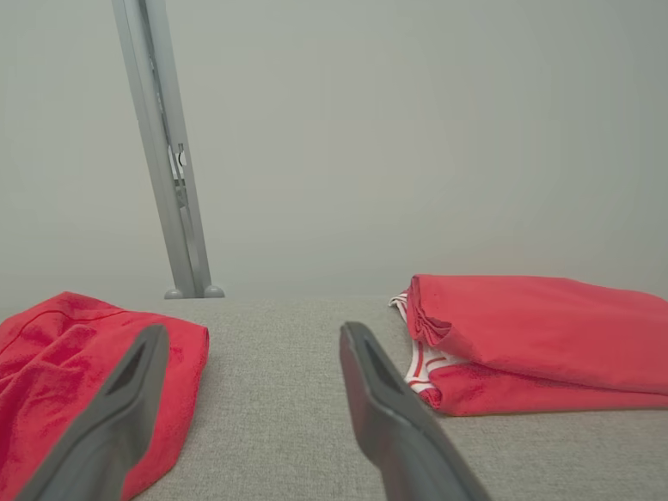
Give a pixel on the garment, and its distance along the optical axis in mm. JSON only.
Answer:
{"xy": [43, 386], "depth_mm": 202}

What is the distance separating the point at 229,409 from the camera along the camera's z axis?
26.9 cm

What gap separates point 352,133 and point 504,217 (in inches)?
10.65

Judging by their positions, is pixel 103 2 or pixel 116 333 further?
pixel 103 2

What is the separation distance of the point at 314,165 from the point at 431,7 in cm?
25.3

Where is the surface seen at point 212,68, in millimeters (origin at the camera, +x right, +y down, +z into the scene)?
(-184, -275, 648)

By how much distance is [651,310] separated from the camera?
36.6cm

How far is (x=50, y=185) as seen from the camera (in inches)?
27.09

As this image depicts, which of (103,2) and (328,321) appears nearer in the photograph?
(328,321)

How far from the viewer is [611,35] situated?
0.640m

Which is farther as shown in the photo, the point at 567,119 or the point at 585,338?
the point at 567,119

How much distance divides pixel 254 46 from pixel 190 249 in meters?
0.345

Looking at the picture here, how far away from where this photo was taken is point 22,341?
0.764 ft

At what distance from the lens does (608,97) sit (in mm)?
666

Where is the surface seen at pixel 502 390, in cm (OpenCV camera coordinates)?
(10.5, 8.9, 28.3)

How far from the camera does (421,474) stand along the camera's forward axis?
2.65 inches

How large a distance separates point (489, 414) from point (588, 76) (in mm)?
556

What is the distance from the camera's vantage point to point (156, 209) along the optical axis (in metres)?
0.709
